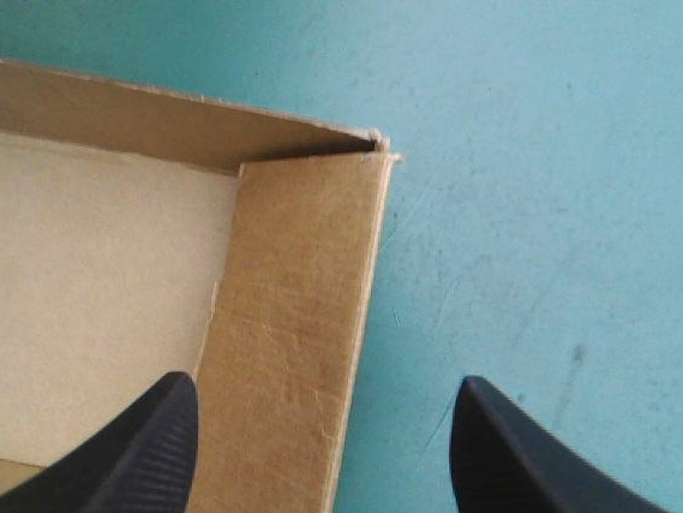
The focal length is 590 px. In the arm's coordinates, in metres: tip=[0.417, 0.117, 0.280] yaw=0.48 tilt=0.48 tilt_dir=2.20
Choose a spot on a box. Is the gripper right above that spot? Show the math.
Box: at (133, 233)
Spot straight below the gripper: (337, 384)
Error right in the image: about -0.115 m
Error up in the image: about 0.067 m
Image right, in the arm's axes = (cos(yaw), sin(yaw)) = (cos(0.48), sin(0.48)) = (0.887, 0.462)
Image up, in the arm's axes = (-sin(yaw), cos(yaw)) = (-0.462, 0.887)
Move = error right * image right + error up * image up = -0.115 * (0.887, 0.462) + 0.067 * (-0.462, 0.887) = (-0.133, 0.006) m
New position = tip + move = (0.417, 0.117) + (-0.133, 0.006) = (0.284, 0.123) m
Distance to move = sqrt((-0.133)^2 + 0.006^2) = 0.133 m
Lined up (within 0.02 m)? 0.133 >= 0.02, so no
